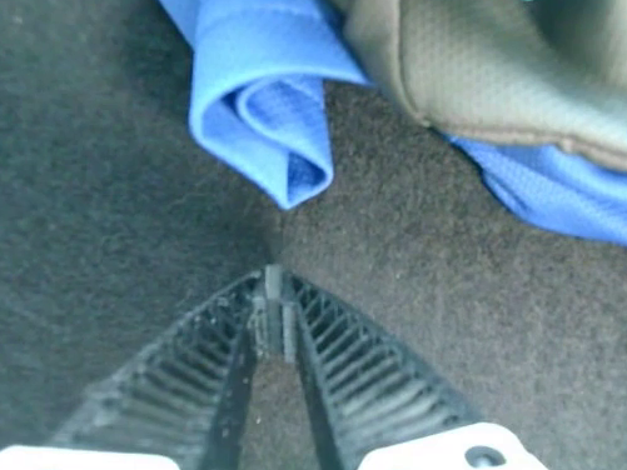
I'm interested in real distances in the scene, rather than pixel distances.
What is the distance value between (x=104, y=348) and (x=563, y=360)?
0.136 meters

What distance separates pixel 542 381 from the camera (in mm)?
175

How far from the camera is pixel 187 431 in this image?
0.288 ft

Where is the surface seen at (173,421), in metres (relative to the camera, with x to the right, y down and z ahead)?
(-0.021, 0.029, 0.089)

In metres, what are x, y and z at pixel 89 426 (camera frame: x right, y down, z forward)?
(-0.032, 0.028, 0.085)

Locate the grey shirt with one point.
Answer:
[543,53]

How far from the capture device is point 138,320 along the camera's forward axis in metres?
0.156

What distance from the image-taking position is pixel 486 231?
0.167 meters

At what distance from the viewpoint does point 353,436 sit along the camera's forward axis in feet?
0.281

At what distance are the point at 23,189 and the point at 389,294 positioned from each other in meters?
0.106

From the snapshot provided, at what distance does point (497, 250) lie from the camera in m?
0.169

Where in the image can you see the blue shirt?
(257, 101)

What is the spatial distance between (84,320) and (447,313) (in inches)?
4.05

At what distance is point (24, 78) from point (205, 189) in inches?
2.31

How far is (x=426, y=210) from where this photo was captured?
0.164m

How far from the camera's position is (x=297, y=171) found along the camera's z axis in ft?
0.478
